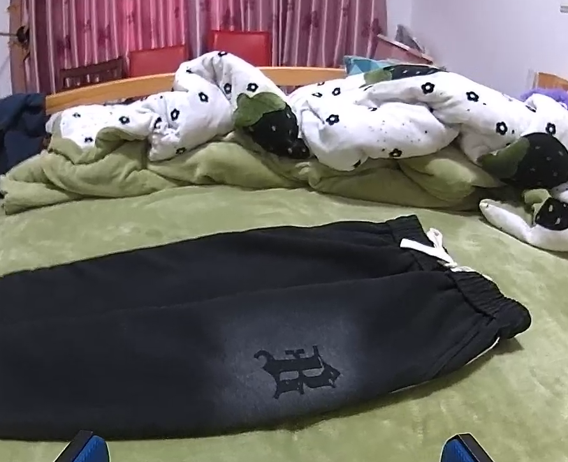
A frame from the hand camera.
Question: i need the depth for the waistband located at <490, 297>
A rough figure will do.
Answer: About 41 cm.

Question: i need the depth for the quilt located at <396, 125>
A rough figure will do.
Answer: About 72 cm.

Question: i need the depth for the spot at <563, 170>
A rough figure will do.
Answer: About 65 cm.

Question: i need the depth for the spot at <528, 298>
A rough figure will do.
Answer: About 48 cm.

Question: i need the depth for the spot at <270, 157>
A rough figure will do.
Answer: About 85 cm.

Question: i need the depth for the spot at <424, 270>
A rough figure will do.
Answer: About 45 cm.

